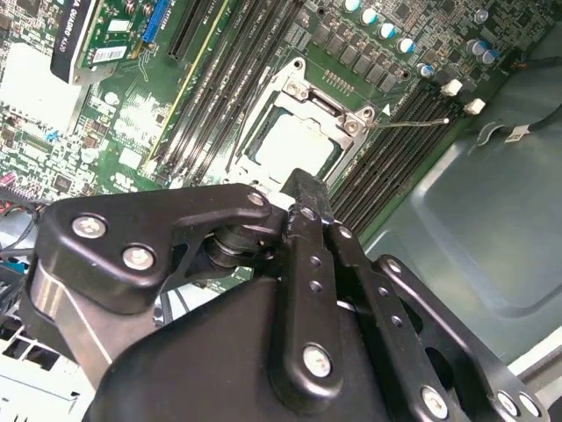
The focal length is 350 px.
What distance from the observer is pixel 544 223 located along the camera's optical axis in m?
0.157

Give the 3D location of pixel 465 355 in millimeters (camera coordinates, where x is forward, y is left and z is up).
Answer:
(95, -51, -40)

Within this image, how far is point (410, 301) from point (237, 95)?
6.79 inches

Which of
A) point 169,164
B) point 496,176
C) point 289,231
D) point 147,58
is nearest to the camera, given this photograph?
point 289,231

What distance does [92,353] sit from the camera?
6.6cm

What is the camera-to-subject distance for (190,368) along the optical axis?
0.199 feet

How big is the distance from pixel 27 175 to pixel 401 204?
0.283 m

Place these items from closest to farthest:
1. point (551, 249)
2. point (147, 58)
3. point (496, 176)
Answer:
1. point (551, 249)
2. point (496, 176)
3. point (147, 58)

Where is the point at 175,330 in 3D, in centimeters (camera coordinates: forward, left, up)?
(6.7, 2.0, -2.4)

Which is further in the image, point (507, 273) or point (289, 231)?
point (507, 273)

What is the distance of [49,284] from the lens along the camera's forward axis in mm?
73

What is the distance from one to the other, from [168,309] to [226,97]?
15.8 cm

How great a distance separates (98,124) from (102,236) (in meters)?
0.199

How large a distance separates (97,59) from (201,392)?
0.553ft

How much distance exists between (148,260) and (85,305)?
0.049 ft

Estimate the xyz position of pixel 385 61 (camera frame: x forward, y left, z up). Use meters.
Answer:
(0.221, -0.067, 0.094)

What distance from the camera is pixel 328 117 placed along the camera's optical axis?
232 mm

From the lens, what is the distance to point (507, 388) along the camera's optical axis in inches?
3.42

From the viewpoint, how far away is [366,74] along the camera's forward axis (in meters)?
0.223

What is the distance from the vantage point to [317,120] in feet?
0.760

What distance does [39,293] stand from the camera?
0.076m

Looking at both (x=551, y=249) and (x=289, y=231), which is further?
(x=551, y=249)

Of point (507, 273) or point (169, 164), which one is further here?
point (169, 164)
